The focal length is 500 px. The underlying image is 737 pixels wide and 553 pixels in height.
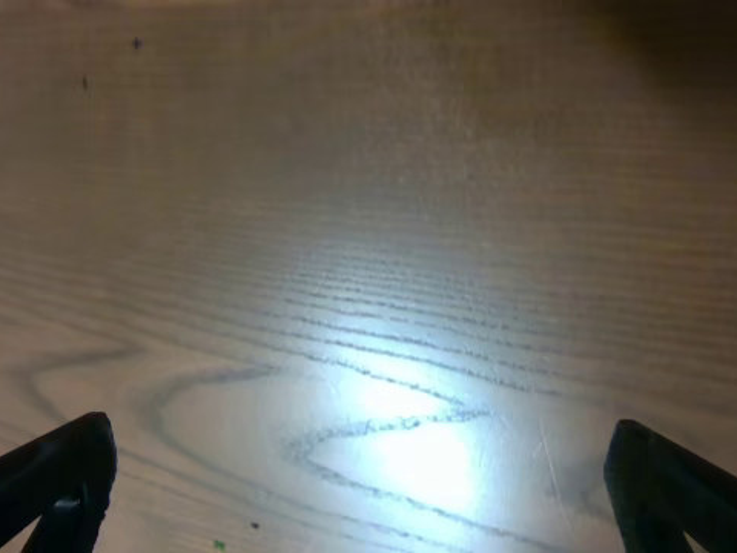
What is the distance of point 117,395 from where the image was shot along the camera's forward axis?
0.975 feet

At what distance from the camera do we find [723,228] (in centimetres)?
19.4

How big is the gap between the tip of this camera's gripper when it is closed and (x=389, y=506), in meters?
0.190

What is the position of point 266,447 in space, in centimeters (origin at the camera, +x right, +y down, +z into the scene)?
(-5.7, 9.5, 27.6)

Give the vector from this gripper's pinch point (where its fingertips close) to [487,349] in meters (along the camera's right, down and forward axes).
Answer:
(0.056, -0.001, 0.135)

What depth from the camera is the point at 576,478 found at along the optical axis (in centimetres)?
23.2

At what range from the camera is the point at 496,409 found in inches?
9.26

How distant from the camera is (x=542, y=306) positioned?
0.719ft

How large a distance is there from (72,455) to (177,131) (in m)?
0.201

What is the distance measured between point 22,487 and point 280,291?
0.184 m

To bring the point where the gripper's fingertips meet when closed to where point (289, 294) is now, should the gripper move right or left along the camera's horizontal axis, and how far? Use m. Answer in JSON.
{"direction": "left", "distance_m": 0.038}

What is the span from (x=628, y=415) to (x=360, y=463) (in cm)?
13.1

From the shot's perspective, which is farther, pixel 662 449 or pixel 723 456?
pixel 723 456

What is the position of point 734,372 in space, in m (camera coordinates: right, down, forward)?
(0.150, 0.039, 0.205)

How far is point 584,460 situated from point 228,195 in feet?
0.692

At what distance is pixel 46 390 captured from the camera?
1.025 feet

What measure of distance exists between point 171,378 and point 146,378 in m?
0.017

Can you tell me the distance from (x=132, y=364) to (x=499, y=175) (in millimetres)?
229

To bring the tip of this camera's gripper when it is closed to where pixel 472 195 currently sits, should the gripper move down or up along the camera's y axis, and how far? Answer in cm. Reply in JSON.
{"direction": "up", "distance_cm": 6.9}

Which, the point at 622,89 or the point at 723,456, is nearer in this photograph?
the point at 622,89

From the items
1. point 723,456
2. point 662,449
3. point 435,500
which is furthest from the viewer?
point 435,500

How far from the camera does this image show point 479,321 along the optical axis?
0.228 m

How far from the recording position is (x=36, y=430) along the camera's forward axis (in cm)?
32.3

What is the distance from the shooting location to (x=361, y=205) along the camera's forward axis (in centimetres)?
23.1

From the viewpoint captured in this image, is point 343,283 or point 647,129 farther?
point 343,283

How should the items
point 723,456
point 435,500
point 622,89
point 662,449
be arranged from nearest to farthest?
point 662,449, point 622,89, point 723,456, point 435,500

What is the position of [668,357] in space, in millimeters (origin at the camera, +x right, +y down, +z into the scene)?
(126, 34, 210)
